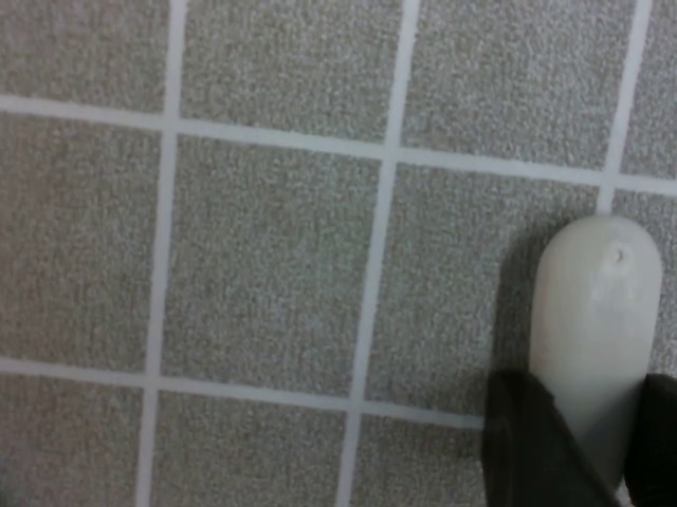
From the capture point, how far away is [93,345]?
13.0cm

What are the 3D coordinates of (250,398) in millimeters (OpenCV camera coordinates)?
(-17, 28, 131)

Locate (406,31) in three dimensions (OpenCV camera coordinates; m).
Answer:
(0.013, -0.041, 0.114)

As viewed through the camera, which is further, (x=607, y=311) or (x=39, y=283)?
(x=39, y=283)

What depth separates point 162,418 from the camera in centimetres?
13.3

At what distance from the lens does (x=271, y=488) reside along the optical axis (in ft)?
0.444

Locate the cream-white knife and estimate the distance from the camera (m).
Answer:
[587, 306], 0.105 m

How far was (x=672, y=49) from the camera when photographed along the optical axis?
115 mm

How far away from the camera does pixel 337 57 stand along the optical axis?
118mm

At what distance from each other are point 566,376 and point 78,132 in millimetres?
97

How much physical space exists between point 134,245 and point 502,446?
7.7cm

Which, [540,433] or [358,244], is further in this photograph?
[358,244]

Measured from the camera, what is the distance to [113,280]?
127mm

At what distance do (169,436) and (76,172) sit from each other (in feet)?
0.185

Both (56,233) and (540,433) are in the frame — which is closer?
(540,433)

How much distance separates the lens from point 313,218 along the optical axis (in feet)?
0.405

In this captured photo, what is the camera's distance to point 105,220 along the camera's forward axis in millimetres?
125

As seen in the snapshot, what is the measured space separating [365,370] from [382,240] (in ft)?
0.088
